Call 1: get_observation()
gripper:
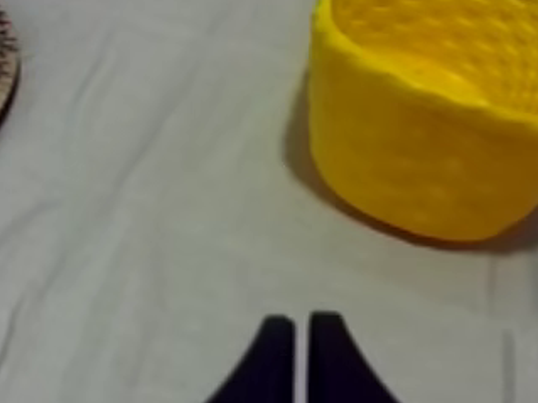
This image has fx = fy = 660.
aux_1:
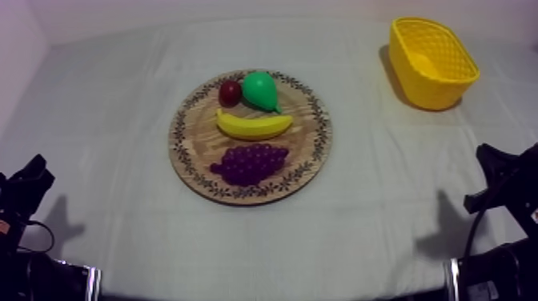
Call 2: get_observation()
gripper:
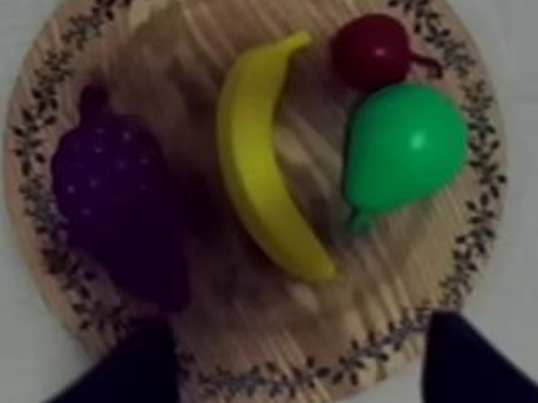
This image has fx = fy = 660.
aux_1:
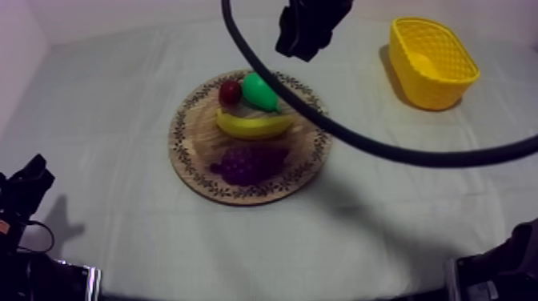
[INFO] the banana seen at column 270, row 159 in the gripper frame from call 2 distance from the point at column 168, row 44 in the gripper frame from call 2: 0.10m.
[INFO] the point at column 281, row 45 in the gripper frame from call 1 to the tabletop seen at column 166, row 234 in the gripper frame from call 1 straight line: 0.21m.
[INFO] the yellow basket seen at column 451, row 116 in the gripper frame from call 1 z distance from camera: 0.30m.
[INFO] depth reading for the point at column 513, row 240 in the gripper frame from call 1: 0.39m.
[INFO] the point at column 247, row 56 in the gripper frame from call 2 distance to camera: 0.37m.
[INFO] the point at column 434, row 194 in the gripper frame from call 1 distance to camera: 0.34m.
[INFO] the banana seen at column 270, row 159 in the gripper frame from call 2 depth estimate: 0.36m.
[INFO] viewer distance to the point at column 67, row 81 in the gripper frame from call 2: 0.37m.
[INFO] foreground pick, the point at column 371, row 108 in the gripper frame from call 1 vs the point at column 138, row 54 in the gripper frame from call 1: The point at column 371, row 108 in the gripper frame from call 1.
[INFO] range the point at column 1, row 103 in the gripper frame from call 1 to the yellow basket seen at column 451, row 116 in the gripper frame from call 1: 0.26m.
